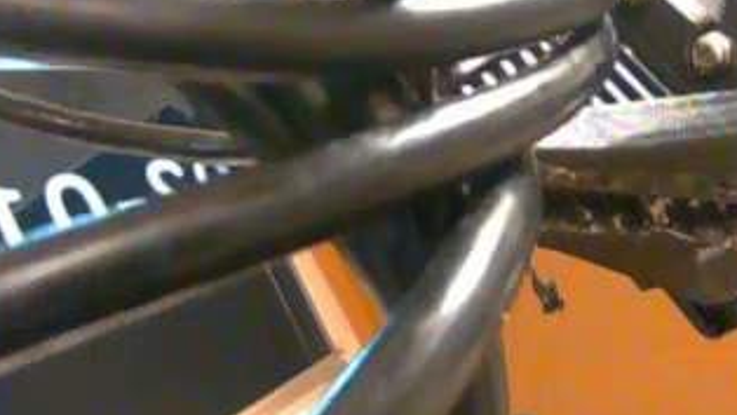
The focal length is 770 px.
Prompt: what is distance of pixel (717, 287) to the camera
Report lengths in cm. Leave out the unit.
Response: 14.5

Prompt: what is distance of pixel (200, 31) to the camera
Report lengths in cm. Leave out the unit.
Response: 6.6

Prompt: what is distance of pixel (167, 48) to the camera
Report lengths in cm. Leave out the unit.
Response: 6.5

Prompt: what is distance of pixel (641, 195) to the camera
Report lengths in cm. Leave out the unit.
Response: 12.5

Prompt: what is distance of pixel (735, 280) to the camera
Report lengths in cm. Leave out the unit.
Response: 14.4

Prompt: what is distance of pixel (557, 233) to the camera
Report lengths in cm. Leave out the unit.
Response: 12.9

